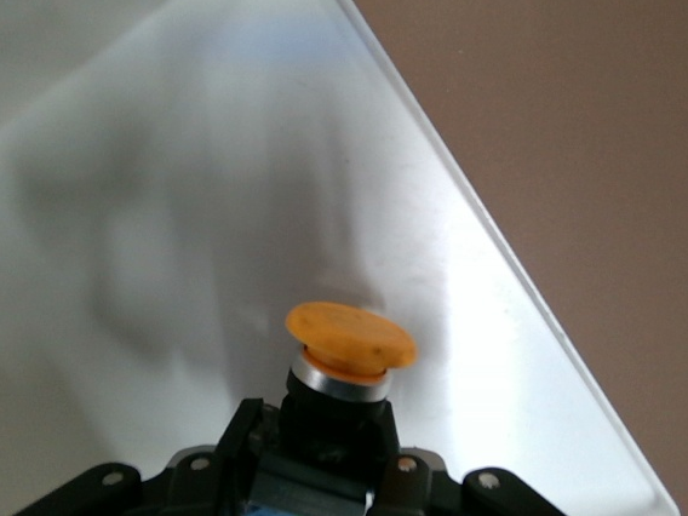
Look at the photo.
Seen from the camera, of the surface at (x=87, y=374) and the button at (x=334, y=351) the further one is the surface at (x=87, y=374).
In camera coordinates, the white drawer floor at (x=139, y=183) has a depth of 17.2 cm.
